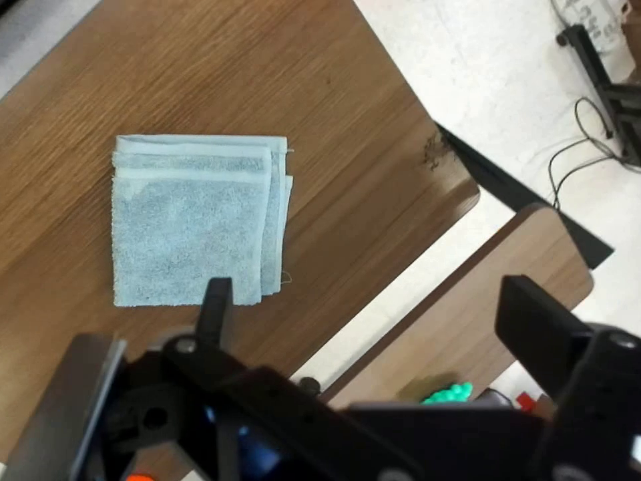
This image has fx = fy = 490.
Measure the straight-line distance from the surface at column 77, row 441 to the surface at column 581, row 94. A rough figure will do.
1473 mm.

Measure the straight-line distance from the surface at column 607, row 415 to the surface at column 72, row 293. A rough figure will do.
512 mm.

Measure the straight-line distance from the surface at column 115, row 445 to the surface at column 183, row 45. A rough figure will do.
424 mm.

